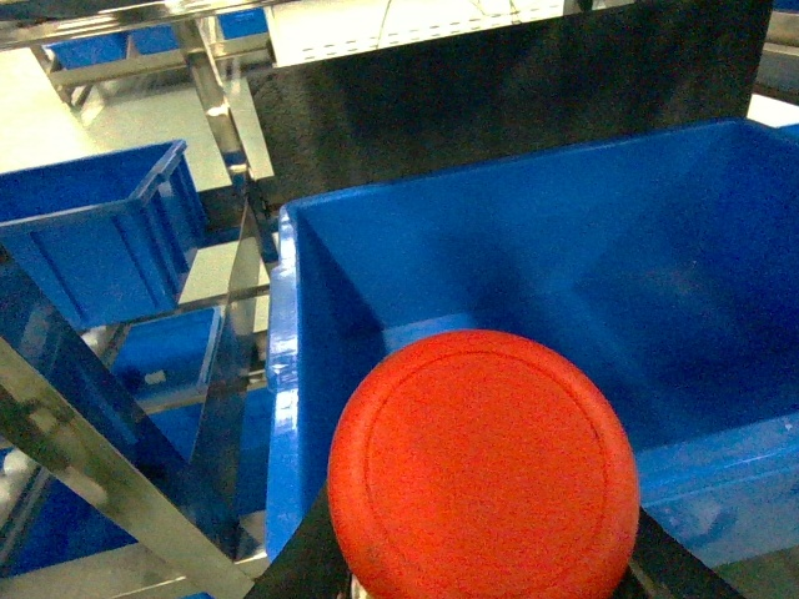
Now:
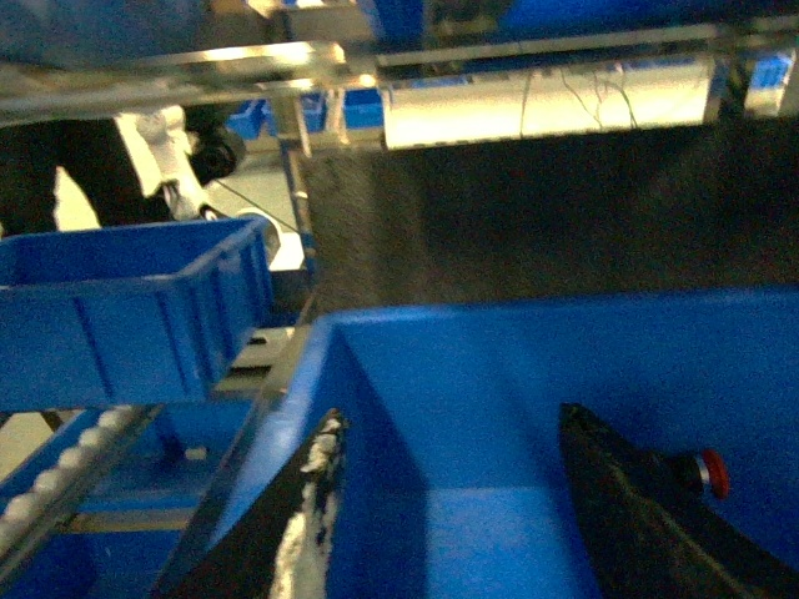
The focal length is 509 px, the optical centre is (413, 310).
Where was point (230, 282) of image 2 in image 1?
[170, 203]
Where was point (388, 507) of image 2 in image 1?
[356, 347]
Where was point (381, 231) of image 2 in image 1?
[319, 131]
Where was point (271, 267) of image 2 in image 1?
[197, 189]
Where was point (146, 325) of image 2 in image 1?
[108, 248]
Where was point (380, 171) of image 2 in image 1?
[312, 80]
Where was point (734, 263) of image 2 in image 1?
[577, 126]
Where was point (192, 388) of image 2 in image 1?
[161, 301]
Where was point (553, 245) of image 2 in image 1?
[450, 126]
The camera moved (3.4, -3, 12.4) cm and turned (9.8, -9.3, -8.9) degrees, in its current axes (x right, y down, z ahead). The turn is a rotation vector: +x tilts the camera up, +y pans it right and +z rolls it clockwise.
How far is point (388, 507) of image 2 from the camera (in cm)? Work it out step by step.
Same point in image 1: (356, 347)
Lens distortion: small
With the camera's turn undone = (356, 347) rotated by (-9.8, 9.3, 8.9) degrees = (426, 433)
Disparity in y = 433 - 507 = -74 px
Pixels from centre = 433 - 310 = 123 px
Depth = (focal length · move down - pixels from centre · move ahead) / disparity = (509 · (-3) - 123 · 12.4) / (-74) = (-1527 - 1525.2) / (-74) = -3052.2 / (-74) = 41.2 cm
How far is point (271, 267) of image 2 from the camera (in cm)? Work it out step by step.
Same point in image 1: (197, 189)
Lens distortion: small
With the camera's turn undone = (197, 189) rotated by (-9.8, 9.3, 8.9) degrees = (306, 259)
Disparity in x = 306 - 271 = 35 px
Pixels from centre = 306 - 413 = -107 px
Depth = (focal length · move right - pixels from centre · move ahead) / disparity = (509 · 3.4 - (-107) · 12.4) / 35 = (1730.6 - (-1326.8)) / 35 = 3057.4 / 35 = 87.4 cm
